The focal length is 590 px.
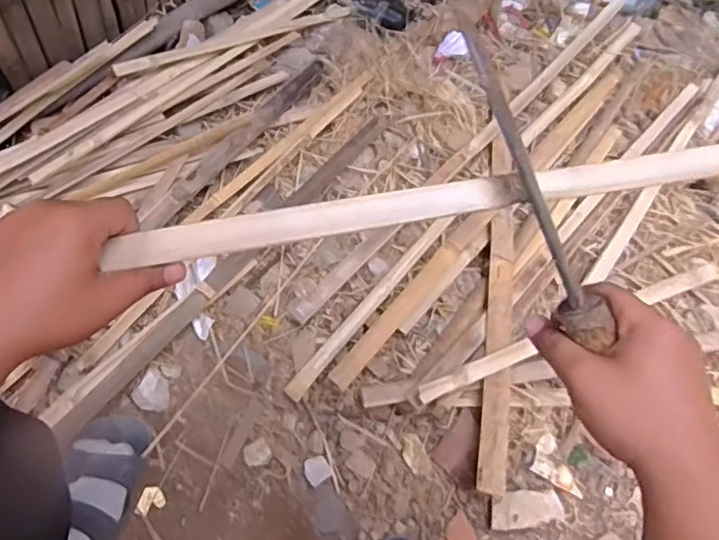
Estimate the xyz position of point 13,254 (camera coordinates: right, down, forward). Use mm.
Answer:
(-203, -9, 321)

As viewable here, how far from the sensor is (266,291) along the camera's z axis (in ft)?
2.913

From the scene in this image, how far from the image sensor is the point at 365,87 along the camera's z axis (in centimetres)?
106.4

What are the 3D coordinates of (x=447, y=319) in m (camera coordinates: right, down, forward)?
(0.119, 0.065, 0.925)

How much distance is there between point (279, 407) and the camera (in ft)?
2.750

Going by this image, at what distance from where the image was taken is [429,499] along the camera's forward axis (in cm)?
83.8

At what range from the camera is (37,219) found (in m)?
0.327

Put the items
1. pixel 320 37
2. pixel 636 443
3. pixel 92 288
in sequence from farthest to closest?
pixel 320 37 → pixel 636 443 → pixel 92 288

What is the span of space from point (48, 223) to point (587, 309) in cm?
34.5

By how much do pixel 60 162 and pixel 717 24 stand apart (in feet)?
4.428

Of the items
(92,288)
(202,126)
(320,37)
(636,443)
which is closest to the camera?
(92,288)

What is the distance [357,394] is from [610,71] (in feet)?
2.644

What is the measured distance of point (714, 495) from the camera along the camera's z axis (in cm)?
36.7

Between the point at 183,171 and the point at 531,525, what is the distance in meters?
0.669

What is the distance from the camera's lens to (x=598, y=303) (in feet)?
1.382

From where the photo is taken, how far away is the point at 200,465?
2.594ft

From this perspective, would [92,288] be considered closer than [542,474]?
Yes

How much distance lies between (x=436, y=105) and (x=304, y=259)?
0.403 m

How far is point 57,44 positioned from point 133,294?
0.716 metres

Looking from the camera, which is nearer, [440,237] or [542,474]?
[542,474]

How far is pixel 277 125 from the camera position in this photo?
98.0 centimetres

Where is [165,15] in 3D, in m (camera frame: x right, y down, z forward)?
(-0.352, -0.458, 0.979)

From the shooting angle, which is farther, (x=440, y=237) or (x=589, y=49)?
(x=589, y=49)
